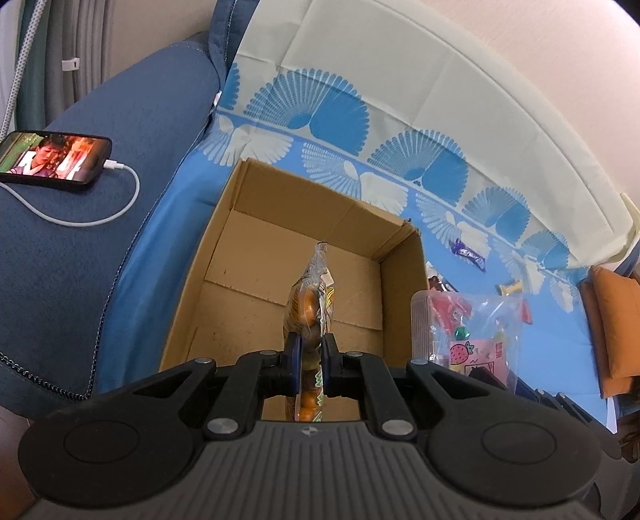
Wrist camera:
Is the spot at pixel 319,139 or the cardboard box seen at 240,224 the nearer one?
The cardboard box seen at 240,224

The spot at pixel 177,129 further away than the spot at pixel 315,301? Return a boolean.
True

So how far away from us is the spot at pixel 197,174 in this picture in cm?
About 48.7 centimetres

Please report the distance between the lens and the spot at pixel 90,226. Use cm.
About 23.0 centimetres

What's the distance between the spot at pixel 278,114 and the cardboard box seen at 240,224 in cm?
About 30.4 centimetres

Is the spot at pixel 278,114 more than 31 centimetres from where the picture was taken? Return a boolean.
True

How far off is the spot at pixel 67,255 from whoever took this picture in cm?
About 20.5 centimetres

